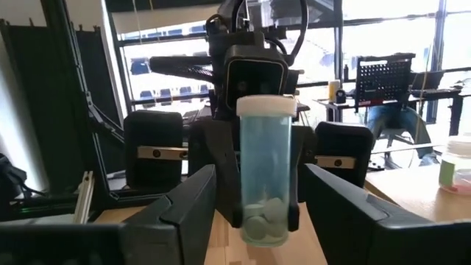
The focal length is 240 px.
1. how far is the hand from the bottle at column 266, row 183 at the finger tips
It's 0.8cm.
